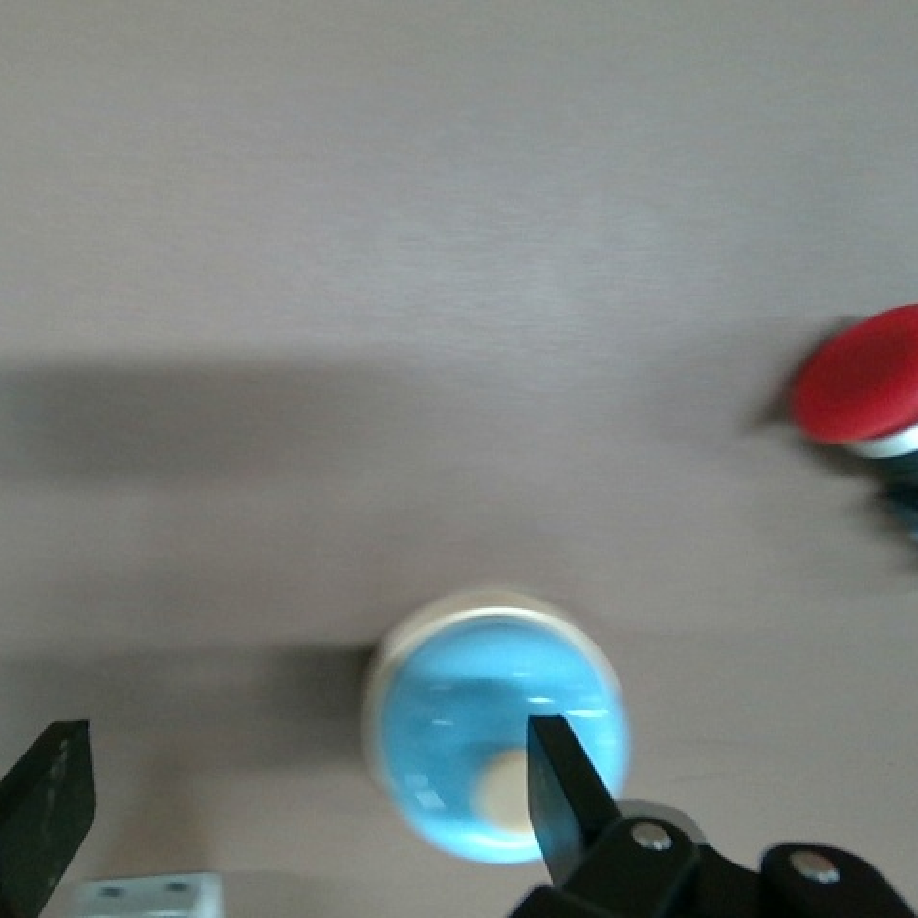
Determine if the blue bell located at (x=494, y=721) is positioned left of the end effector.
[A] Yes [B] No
B
